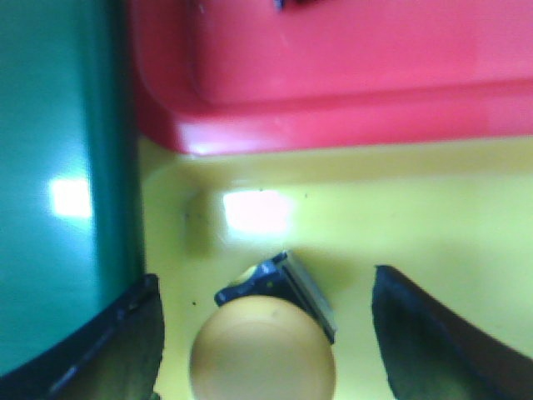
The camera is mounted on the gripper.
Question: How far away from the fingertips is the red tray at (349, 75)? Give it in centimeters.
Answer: 10.6 cm.

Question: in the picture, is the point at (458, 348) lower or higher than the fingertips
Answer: Lower.

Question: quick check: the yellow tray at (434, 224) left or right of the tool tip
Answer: Right.

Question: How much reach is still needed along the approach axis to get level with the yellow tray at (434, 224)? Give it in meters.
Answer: 0.062 m.

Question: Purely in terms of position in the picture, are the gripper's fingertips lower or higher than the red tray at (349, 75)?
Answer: Lower.

